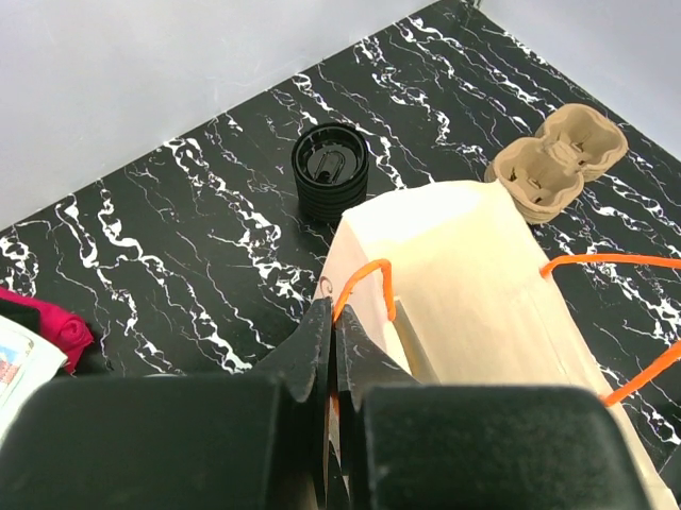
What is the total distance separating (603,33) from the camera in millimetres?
668

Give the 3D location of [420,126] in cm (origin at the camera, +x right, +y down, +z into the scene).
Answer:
(12.0, -20.1, 62.9)

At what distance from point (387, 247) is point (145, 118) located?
17.09 inches

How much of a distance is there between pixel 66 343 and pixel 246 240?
22.2 centimetres

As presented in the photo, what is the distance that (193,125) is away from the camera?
0.588 meters

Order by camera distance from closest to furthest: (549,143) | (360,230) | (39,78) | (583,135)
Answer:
(360,230) < (39,78) < (549,143) < (583,135)

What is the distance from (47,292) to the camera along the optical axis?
1.558 feet

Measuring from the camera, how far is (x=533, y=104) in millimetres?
671

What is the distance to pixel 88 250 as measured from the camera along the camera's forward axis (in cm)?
50.1

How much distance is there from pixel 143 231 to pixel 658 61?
0.793m

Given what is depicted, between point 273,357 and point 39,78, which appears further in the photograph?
point 39,78

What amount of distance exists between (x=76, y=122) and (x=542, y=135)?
0.582 metres

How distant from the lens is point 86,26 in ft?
1.310

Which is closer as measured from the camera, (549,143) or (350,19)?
(549,143)

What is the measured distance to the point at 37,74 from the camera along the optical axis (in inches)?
15.84

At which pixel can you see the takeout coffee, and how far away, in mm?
[329,169], 487 mm

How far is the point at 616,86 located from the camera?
687 millimetres

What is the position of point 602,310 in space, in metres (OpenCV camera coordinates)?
(0.334, 0.067, 0.527)
